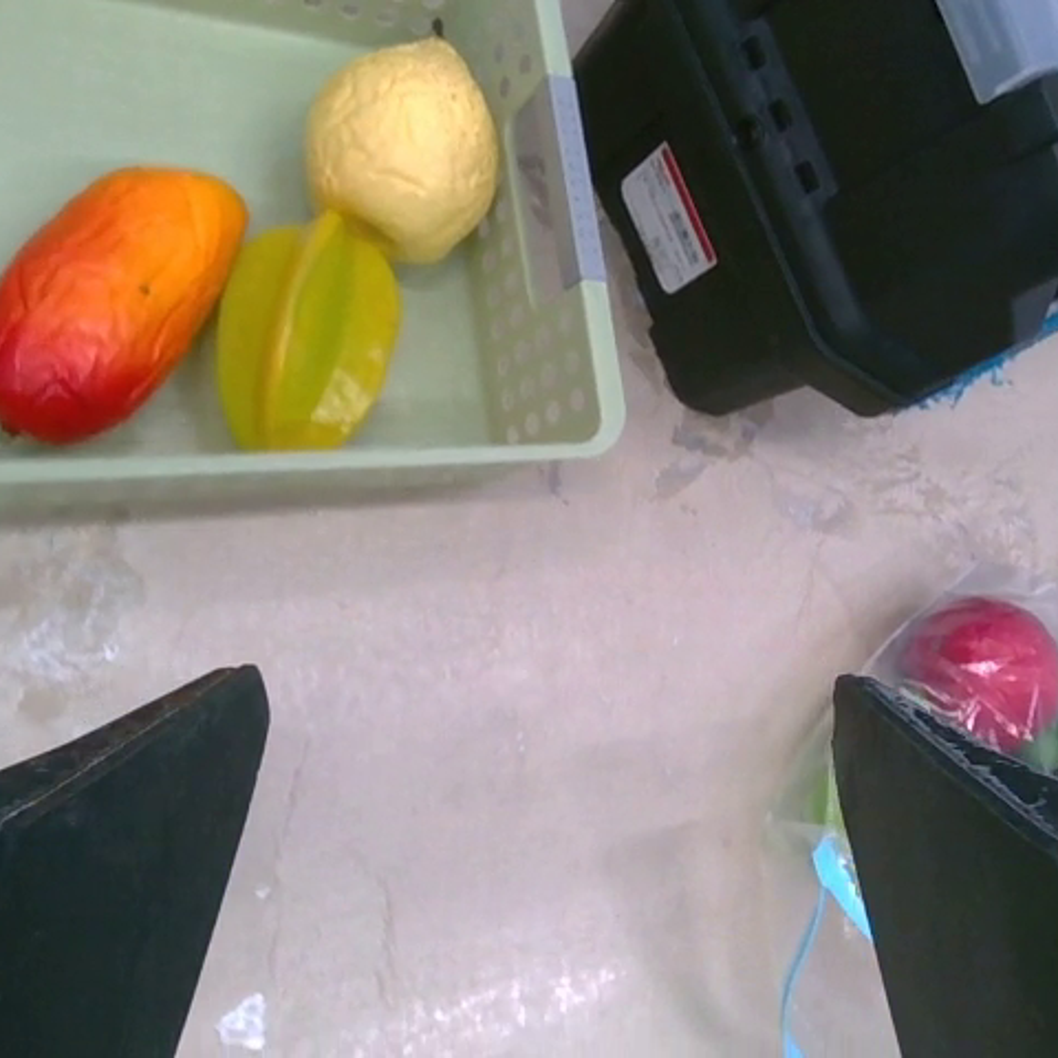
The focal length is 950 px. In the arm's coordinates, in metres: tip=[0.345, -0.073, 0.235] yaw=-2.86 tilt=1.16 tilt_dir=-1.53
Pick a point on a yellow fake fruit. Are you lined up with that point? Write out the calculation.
Yellow fake fruit: at (402, 126)
Going straight down, the gripper lands at: (266, 739)
Error right in the image ≈ 0.011 m
Error up in the image ≈ 0.205 m
Image right, in the arm's axes = (cos(yaw), sin(yaw)) = (cos(-2.86), sin(-2.86)) = (-0.961, -0.278)
Image up, in the arm's axes = (-sin(yaw), cos(yaw)) = (0.278, -0.961)
Move = error right · image right + error up · image up = 0.011 · (-0.961, -0.278) + 0.205 · (0.278, -0.961) = (0.046, -0.200) m
New position = tip + move = (0.345, -0.073) + (0.046, -0.200) = (0.391, -0.273) m
Distance to move = √(0.046² + (-0.200)²) = 0.205 m
Lined up (within 0.02 m)? 0.205 ≥ 0.02, so no
